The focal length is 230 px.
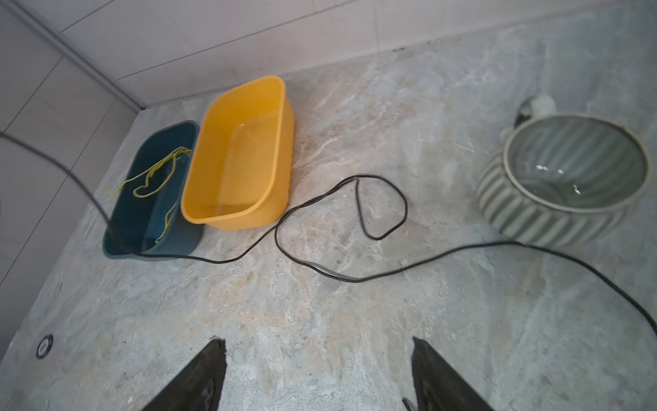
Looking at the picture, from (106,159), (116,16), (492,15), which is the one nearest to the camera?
(492,15)

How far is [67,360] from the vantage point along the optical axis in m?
0.412

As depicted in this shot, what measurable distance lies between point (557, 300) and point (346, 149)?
0.928 feet

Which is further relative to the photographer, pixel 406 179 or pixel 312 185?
pixel 312 185

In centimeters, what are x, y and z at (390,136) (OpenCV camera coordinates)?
(10.8, -11.4, 33.5)

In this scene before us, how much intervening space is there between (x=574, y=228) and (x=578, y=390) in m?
0.123

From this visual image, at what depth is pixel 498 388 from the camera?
0.201 metres

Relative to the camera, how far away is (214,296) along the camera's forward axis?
34.6 centimetres

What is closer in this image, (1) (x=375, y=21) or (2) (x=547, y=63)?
(2) (x=547, y=63)

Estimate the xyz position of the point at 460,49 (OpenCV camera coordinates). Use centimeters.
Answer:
(21.6, -24.1, 34.6)

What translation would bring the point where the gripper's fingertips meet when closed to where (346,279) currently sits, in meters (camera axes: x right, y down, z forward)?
(0.038, 0.017, 0.188)

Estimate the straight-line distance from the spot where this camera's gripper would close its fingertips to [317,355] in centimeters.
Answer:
19.3

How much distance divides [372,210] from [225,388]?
0.280 meters

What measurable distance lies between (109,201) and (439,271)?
2.348 feet

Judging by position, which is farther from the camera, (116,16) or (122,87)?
(122,87)

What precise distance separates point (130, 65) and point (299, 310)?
0.732 meters

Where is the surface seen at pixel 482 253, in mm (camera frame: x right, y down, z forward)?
(174, 32, 241)

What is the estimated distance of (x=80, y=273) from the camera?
0.497 meters

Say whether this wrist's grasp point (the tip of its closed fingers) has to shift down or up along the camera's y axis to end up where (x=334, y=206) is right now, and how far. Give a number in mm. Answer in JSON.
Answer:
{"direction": "up", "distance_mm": 69}

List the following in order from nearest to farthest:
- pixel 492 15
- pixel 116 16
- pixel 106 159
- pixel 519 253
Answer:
1. pixel 519 253
2. pixel 492 15
3. pixel 116 16
4. pixel 106 159

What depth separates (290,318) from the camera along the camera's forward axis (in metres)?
0.292

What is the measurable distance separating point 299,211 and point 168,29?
0.486m

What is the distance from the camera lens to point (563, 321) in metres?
0.201

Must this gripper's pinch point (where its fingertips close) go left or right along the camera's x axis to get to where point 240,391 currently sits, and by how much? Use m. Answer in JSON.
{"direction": "left", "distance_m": 0.091}

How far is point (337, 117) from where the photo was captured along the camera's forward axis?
38.6cm

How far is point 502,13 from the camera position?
0.344 m

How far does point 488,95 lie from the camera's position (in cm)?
30.3
